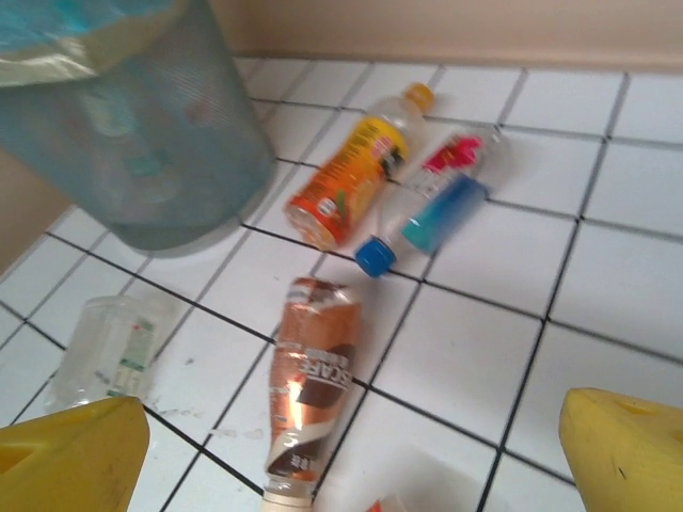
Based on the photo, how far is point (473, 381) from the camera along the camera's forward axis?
0.30m

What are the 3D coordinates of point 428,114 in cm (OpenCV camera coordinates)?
(10.0, -16.6, 48.0)

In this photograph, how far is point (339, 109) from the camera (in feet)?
1.76

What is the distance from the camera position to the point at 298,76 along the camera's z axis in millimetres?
610

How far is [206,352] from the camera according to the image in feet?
1.25

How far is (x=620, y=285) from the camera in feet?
1.02

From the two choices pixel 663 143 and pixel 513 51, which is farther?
pixel 513 51

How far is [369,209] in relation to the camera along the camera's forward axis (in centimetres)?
42.2

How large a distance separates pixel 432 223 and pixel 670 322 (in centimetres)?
17.7

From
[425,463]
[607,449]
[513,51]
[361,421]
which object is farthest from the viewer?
[513,51]

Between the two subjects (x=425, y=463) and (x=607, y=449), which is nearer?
(x=607, y=449)

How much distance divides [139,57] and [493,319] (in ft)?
1.07

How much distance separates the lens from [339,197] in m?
0.37

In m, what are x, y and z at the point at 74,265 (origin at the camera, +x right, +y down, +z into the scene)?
(-0.325, 0.006, 0.508)

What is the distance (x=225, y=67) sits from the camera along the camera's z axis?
389 millimetres

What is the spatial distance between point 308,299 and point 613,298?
22.3 cm

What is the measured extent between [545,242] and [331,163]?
0.20 meters

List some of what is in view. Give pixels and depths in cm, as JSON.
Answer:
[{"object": "bin", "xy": [128, 128], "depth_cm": 32.6}]
